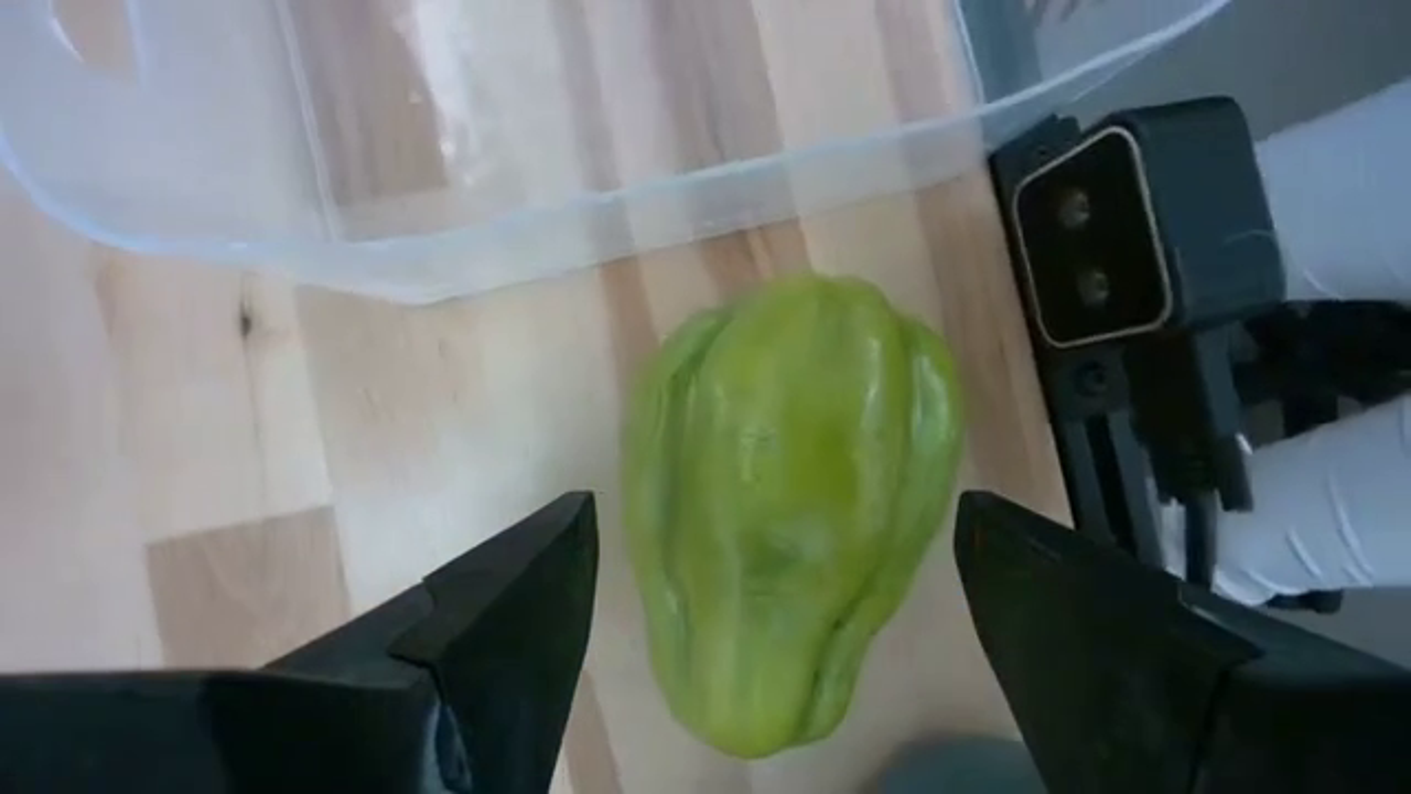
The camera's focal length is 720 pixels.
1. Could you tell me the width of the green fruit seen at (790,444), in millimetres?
63 mm
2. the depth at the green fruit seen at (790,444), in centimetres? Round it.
13 cm
